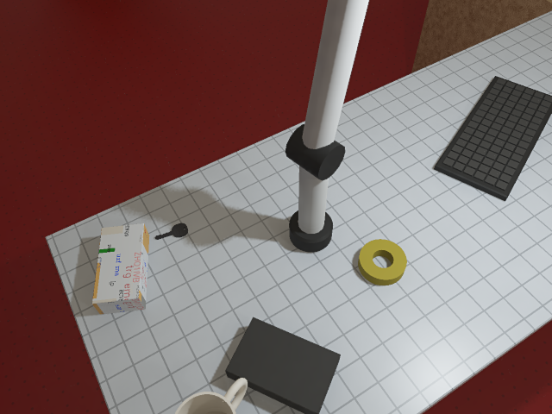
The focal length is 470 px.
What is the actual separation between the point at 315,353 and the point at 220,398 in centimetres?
14.4

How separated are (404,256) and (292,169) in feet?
0.853

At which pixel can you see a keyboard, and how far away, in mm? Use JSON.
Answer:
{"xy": [497, 137], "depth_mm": 871}

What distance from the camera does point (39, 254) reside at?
65.77 inches

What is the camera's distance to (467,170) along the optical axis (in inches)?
32.47

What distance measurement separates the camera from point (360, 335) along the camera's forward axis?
2.197 ft

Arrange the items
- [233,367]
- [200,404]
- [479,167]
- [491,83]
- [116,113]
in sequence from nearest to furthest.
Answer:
1. [200,404]
2. [233,367]
3. [479,167]
4. [491,83]
5. [116,113]

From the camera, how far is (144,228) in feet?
2.464

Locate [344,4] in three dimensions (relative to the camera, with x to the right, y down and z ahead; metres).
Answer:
(0.067, -0.198, 0.461)

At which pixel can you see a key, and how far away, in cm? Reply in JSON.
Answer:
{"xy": [175, 231], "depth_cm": 78.1}

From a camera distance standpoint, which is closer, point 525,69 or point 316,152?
point 316,152

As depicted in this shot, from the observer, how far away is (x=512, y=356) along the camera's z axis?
141.0 cm

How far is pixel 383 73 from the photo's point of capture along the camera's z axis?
2.220 m

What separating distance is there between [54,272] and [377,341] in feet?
4.335

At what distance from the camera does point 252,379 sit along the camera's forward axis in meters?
0.609

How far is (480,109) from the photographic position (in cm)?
91.7

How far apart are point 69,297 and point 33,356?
0.910m

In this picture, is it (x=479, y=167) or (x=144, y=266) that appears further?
(x=479, y=167)

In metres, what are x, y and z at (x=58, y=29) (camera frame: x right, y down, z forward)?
(-1.161, -0.945, 2.515)
